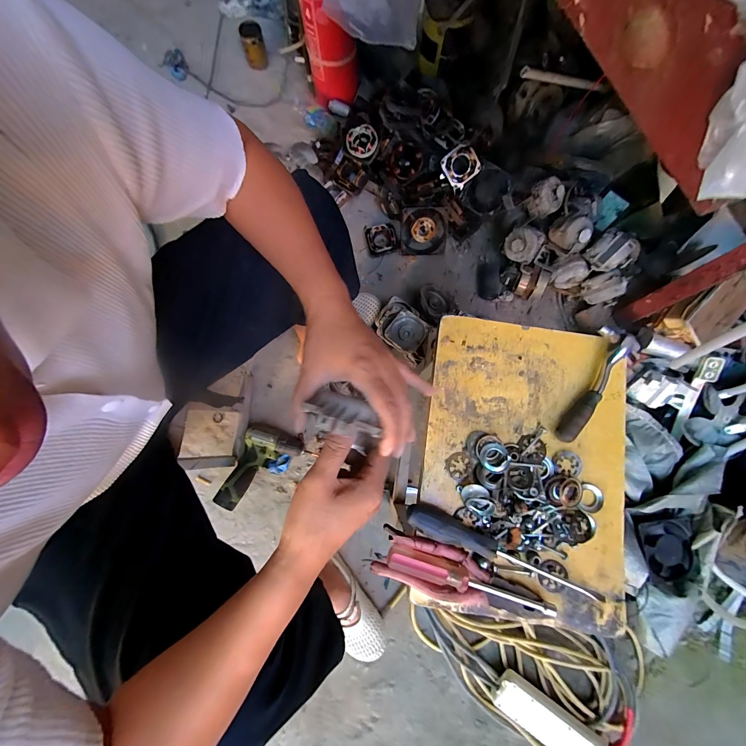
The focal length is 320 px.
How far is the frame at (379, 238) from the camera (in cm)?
90.0
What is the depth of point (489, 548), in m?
0.33
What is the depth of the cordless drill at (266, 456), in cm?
75.6
